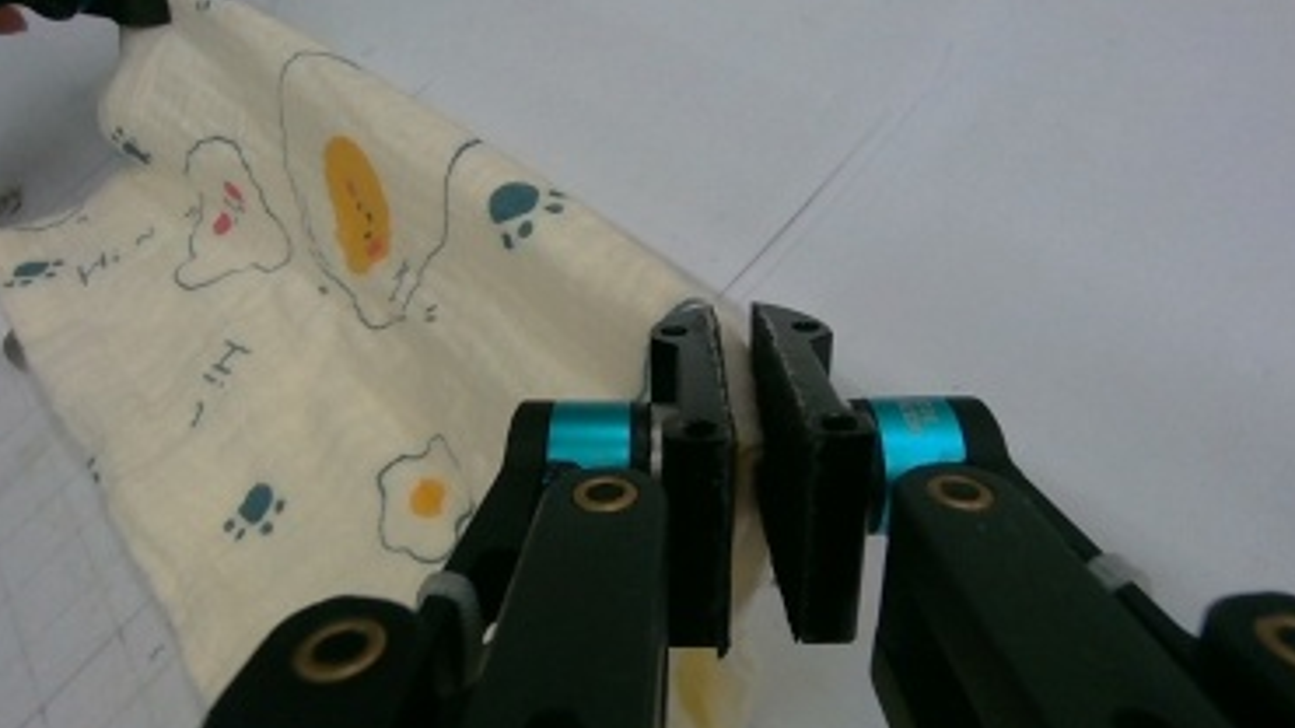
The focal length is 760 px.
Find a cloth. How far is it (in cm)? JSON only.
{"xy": [295, 309], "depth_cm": 21.4}
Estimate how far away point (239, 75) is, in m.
0.229
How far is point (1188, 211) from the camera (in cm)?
15.1
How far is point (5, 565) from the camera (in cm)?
20.9
